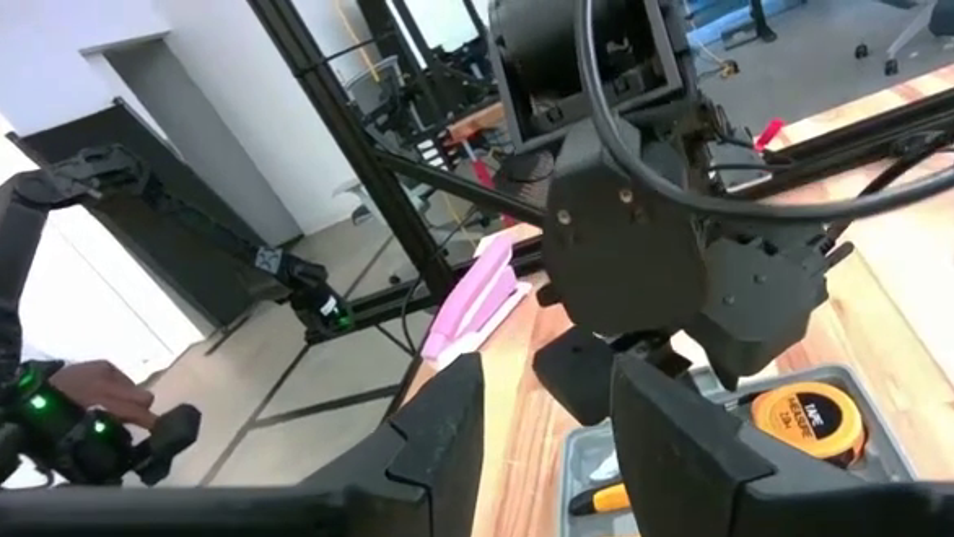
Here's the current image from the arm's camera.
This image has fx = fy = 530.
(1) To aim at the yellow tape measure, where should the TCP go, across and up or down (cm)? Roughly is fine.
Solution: The move is 17 cm to the right and 13 cm down.
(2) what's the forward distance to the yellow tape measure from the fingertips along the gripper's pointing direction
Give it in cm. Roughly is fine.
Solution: 18 cm in the pointing direction.
